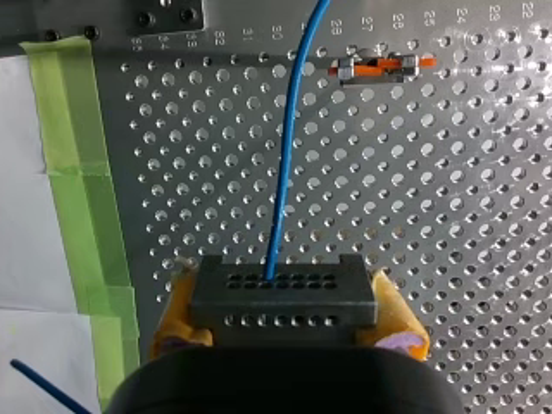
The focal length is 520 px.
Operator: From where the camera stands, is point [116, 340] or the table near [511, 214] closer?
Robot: table near [511, 214]
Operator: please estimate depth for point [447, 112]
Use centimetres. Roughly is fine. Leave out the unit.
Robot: 36
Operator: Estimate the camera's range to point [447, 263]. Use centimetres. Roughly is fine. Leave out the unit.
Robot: 38
